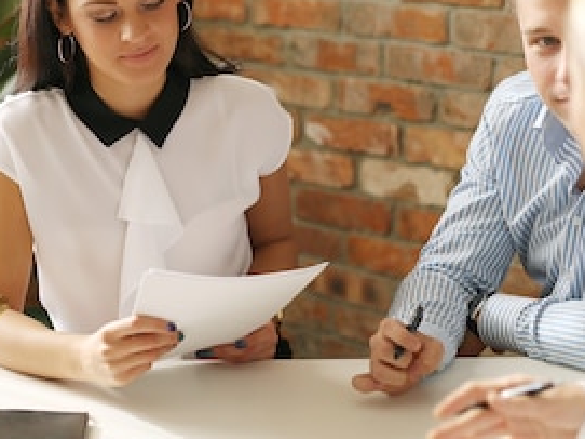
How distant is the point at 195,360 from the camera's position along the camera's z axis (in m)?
2.06

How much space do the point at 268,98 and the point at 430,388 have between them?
0.65 m

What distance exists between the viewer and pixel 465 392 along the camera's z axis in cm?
150

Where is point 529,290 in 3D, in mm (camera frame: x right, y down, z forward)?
(484, 145, 3087)

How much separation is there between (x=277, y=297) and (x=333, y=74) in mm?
1514

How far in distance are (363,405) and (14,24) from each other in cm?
144

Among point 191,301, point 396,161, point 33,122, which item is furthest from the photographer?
point 396,161

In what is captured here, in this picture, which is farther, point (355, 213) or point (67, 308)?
point (355, 213)

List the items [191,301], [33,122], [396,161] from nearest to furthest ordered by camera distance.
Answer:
[191,301]
[33,122]
[396,161]

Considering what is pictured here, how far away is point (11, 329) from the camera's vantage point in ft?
6.57

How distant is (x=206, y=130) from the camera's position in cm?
234

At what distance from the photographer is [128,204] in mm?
2248

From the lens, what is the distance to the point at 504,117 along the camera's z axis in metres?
2.30

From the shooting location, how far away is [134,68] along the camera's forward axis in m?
2.17

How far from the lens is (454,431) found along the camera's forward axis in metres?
1.47

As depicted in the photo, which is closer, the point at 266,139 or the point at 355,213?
the point at 266,139

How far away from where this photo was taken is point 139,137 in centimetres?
227

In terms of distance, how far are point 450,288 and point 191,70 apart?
0.54m

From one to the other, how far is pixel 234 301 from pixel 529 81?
749 millimetres

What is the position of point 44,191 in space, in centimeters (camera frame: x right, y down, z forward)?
(-37, -4, 221)

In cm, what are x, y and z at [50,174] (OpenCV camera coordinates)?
(-36, -7, 222)

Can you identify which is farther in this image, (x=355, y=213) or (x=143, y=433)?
(x=355, y=213)

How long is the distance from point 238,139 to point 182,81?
0.42 ft
